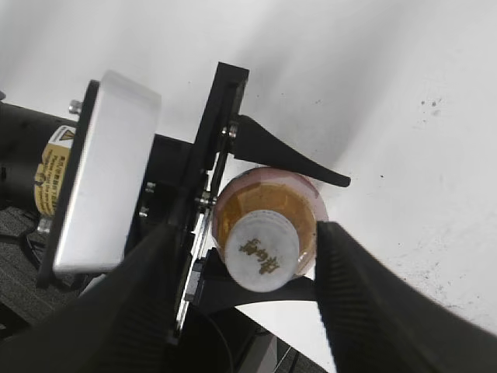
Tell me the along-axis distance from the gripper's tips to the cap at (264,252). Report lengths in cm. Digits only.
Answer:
2.4
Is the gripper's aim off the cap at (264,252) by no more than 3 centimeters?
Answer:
Yes
